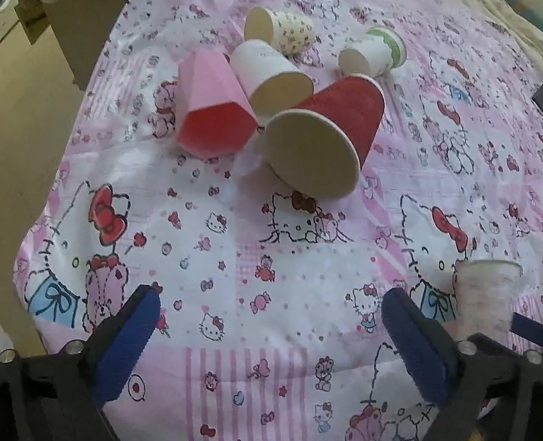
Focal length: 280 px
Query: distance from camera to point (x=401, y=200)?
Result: 26.9 cm.
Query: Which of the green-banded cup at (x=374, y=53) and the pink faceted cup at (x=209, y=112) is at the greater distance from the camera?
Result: The green-banded cup.
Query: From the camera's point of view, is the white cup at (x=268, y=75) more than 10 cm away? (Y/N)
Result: Y.
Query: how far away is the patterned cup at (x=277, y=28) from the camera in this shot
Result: 26.0 cm.
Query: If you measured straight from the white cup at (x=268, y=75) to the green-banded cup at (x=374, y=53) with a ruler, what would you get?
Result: 16.8 cm.
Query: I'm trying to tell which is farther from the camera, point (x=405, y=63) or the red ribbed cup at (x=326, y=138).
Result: Point (x=405, y=63).
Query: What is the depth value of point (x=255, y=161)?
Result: 25.5 cm.
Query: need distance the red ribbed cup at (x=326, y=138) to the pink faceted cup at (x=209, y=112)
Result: 8.9 cm.
